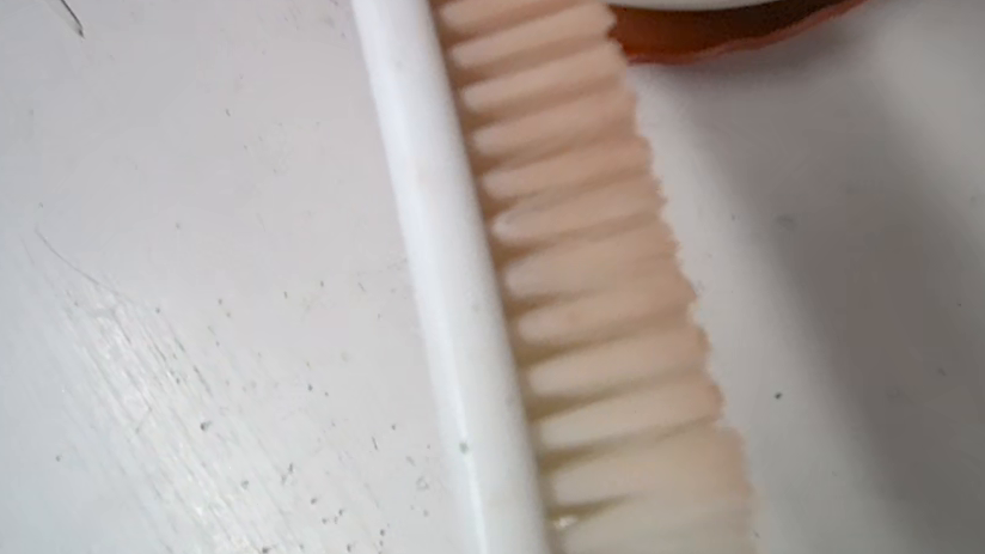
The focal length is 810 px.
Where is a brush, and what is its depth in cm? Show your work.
Location: (601, 474)
Edges: (453, 483), (741, 452)
Span in the image = √((741 - 453)² + (483 - 452)²) = 290 px
Physical span ≈ 3.1 cm
Depth = focal length × physical span / span in the image = 810 × 3.1 / 290 = 8.7 cm
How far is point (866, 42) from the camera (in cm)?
22.1
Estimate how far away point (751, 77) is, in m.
0.22
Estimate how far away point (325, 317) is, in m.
0.23
